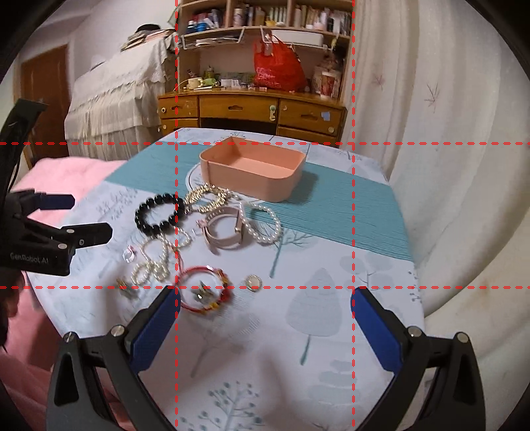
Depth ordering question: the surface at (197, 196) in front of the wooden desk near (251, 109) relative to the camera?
yep
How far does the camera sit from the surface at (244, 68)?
around 122.3 cm
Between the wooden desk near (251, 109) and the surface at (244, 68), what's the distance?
around 64.7 cm
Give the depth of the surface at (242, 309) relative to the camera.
around 19.7 cm
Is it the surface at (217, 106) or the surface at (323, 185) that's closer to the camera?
the surface at (323, 185)
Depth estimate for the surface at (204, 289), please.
around 20.1 cm
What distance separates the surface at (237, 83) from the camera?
around 104.3 cm
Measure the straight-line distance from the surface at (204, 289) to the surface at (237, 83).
around 130.6 cm
